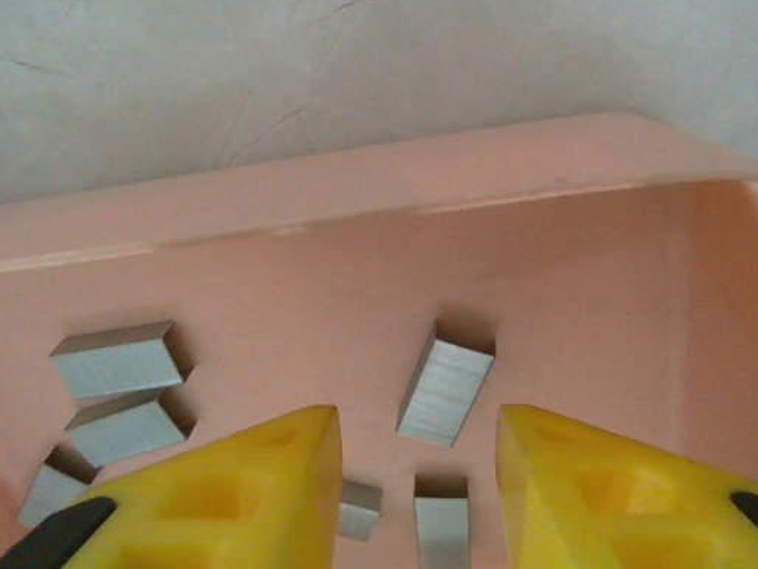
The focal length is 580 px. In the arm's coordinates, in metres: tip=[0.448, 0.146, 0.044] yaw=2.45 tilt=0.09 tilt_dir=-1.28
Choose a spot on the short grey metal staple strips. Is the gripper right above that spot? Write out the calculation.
Short grey metal staple strips: at (444, 386)
Where the gripper would land: (422, 356)
Offset right in the picture ≈ 0.004 m
Offset up in the picture ≈ -0.007 m
Picture right, in the arm's axes = (cos(yaw), sin(yaw)) = (cos(2.45), sin(2.45)) = (-0.770, 0.638)
Picture up, in the arm's axes = (-sin(yaw), cos(yaw)) = (-0.638, -0.770)
Move = offset right * picture right + offset up * picture up = 0.004 * (-0.770, 0.638) + (-0.007) * (-0.638, -0.770) = (0.001, 0.008) m
New position = tip + move = (0.448, 0.146) + (0.001, 0.008) = (0.449, 0.154) m
Distance to move = sqrt(0.001^2 + 0.008^2) = 0.008 m
Lined up (within 0.02 m)? 0.008 < 0.02, so yes
